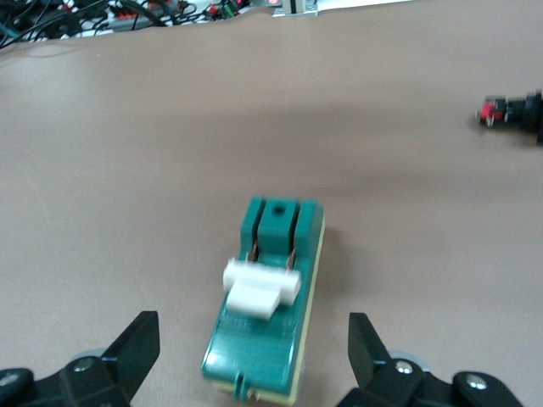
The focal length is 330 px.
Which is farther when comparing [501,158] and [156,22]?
[156,22]

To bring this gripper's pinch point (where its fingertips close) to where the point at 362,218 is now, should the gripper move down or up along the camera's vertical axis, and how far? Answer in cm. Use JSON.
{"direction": "up", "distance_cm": 5.4}

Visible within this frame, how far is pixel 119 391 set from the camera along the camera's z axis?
0.09 metres

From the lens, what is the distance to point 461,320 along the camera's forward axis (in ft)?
0.60

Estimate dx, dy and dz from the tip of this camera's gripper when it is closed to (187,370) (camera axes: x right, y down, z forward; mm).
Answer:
(-39, 31, 21)

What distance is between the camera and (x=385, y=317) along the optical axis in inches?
7.49

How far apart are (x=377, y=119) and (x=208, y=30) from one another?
0.44m

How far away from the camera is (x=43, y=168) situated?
14.08 inches

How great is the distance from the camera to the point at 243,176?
298 millimetres

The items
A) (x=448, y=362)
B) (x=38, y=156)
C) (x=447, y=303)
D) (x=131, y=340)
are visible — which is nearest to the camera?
(x=131, y=340)

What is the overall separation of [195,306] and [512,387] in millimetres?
177

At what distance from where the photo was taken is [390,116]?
0.33m

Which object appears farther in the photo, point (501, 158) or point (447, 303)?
point (501, 158)

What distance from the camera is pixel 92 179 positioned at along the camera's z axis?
0.33m

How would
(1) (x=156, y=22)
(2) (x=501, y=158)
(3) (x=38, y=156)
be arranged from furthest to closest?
(1) (x=156, y=22) → (3) (x=38, y=156) → (2) (x=501, y=158)

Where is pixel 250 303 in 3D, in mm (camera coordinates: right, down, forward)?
(-11, 47, 161)

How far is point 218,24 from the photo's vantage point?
63.5 cm

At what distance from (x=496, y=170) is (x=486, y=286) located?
11.2 centimetres

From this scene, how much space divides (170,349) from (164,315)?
2.4 centimetres

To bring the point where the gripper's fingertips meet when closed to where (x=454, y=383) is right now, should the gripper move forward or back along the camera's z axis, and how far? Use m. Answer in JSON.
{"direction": "back", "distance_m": 0.068}

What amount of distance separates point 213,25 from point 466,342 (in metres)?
0.66

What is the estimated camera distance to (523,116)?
0.28 metres

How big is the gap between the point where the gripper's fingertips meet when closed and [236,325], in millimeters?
10

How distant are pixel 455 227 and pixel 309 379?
14.3 cm

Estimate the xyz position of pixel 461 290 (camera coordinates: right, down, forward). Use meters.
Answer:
(0.112, 0.050, 0.195)

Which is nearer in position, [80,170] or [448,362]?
[448,362]

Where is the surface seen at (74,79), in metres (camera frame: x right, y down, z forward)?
(-0.331, -0.212, 0.539)
